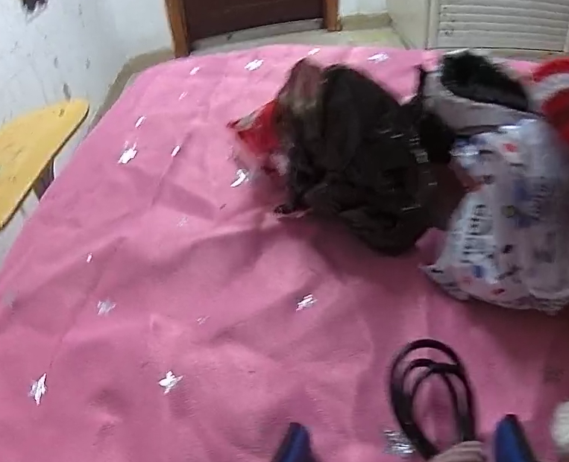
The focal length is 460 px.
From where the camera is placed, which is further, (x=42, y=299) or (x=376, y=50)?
(x=376, y=50)

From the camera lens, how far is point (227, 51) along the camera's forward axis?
7.734 feet

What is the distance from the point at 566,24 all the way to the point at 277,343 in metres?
2.323

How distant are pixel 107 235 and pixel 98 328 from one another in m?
0.053

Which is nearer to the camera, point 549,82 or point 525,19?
point 549,82

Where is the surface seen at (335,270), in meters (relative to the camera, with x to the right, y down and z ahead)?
(0.019, 0.014, 0.166)

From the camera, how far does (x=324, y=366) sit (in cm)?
13.8

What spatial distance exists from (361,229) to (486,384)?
0.069 metres

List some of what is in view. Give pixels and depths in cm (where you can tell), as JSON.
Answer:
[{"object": "dark crumpled bag", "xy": [361, 170], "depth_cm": 14.7}, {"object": "coiled black cable", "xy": [435, 386]}, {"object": "yellow side table", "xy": [3, 170]}, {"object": "printed white bag", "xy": [510, 229], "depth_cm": 11.7}, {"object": "pink star-print cloth", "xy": [159, 378], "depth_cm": 14.4}]

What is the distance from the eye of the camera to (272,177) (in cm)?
20.4

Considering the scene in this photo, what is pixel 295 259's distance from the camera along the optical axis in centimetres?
17.3

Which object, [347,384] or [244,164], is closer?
[347,384]

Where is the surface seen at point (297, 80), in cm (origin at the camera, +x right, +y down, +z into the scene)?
(0.2, -5.2, 15.4)

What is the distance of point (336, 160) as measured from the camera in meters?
0.151

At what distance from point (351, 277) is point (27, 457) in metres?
0.137

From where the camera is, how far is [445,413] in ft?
0.387

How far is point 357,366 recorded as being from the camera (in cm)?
13.6

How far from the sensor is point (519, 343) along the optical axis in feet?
0.428
